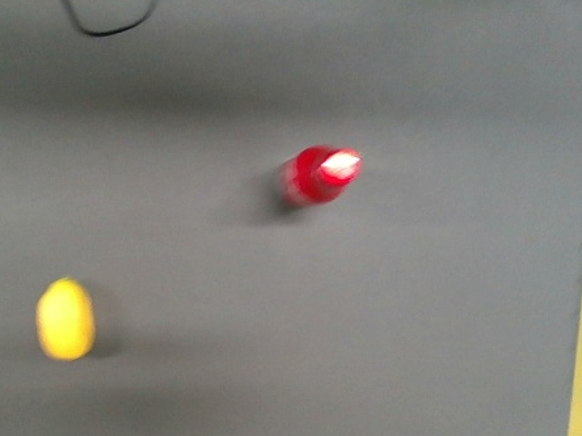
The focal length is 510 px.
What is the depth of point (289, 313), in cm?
57.0
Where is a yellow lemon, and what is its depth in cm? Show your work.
Location: (63, 308)
Edge pixels: (66, 278), (66, 359)
Size in pixels = 359 - 278 = 81 px
Physical size ≈ 8.5 cm
Depth = focal length · physical size / size in pixels = 510 · 8.5 / 81 = 53.5 cm
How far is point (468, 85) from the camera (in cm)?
54.4
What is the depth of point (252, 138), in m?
0.544
